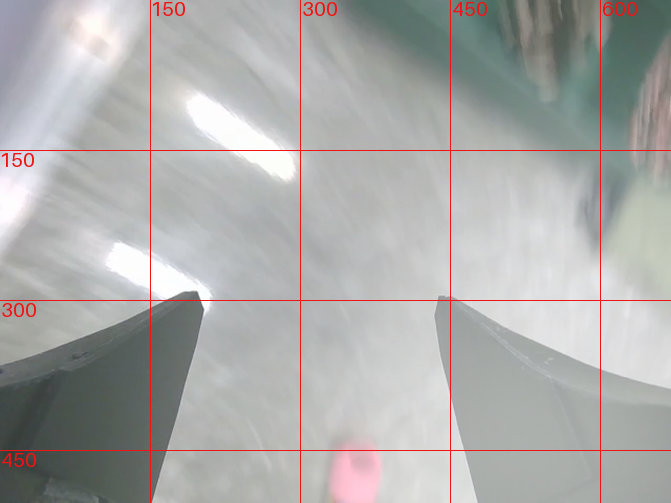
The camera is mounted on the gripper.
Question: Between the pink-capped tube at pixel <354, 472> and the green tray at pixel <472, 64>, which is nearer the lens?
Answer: The green tray

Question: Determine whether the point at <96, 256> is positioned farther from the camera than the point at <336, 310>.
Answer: No

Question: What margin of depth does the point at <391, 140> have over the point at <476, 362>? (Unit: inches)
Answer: 8.7 inches

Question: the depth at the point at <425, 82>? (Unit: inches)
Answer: 12.9 inches

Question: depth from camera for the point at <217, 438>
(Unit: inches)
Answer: 13.4 inches

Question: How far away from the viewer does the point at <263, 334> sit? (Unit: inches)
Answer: 13.2 inches

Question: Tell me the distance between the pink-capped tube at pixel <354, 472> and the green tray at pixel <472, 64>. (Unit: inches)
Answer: 12.6 inches

